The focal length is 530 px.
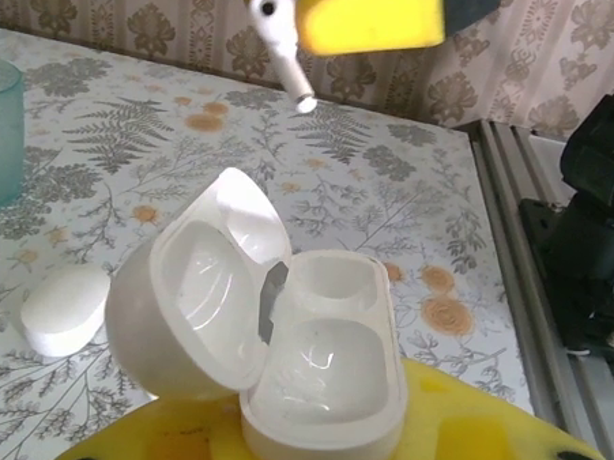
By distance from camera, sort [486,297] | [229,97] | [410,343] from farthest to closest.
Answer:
[229,97], [486,297], [410,343]

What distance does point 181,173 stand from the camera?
0.487m

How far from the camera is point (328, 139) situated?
59.1cm

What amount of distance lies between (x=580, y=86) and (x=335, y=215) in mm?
426

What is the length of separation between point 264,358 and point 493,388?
31.6 centimetres

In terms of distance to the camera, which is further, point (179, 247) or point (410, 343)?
point (410, 343)

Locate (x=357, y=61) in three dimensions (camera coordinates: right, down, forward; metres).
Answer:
(0.068, -0.226, 0.700)

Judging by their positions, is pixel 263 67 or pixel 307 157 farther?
pixel 263 67

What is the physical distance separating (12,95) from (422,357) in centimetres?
33.0

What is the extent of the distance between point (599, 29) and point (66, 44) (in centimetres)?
67.8

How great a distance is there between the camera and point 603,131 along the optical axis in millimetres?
380

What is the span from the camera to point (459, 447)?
0.233 ft

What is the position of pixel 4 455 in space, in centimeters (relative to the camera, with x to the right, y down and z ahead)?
(-14.7, 10.9, 26.4)

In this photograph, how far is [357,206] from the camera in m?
0.492

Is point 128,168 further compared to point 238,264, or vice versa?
point 128,168

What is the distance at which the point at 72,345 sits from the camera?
0.308 m

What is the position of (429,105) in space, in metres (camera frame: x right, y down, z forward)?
(0.169, -0.172, 0.719)

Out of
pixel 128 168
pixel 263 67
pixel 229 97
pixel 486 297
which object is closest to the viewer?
pixel 486 297

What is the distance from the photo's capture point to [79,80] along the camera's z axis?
1.973 ft

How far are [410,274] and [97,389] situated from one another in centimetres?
24.2

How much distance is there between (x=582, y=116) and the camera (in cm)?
69.7

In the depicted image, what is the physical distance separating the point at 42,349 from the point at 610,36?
693mm

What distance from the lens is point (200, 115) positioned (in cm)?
58.7
